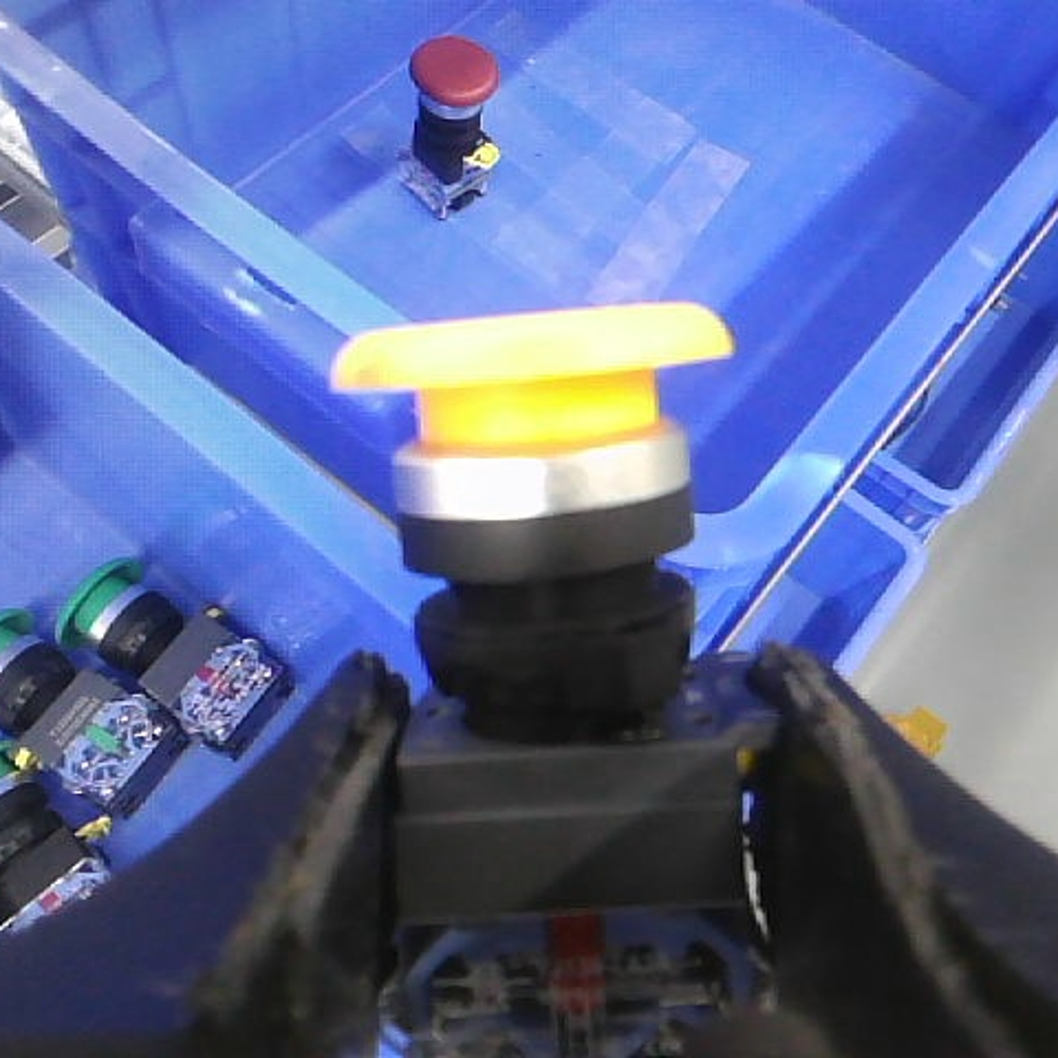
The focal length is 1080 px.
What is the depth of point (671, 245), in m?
0.54
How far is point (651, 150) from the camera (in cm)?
56.5
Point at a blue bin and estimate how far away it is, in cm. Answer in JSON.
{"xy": [823, 170], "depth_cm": 57.0}
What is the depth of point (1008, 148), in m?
0.58
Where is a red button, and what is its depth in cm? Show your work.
Position in the image: (450, 67)
Edge pixels: (415, 52), (494, 91)
Size in pixels = sqrt((494 - 415)^2 + (91 - 52)^2) = 88 px
Physical size ≈ 3.7 cm
Depth = focal length * physical size / size in pixels = 1080 * 3.7 / 88 = 45.4 cm
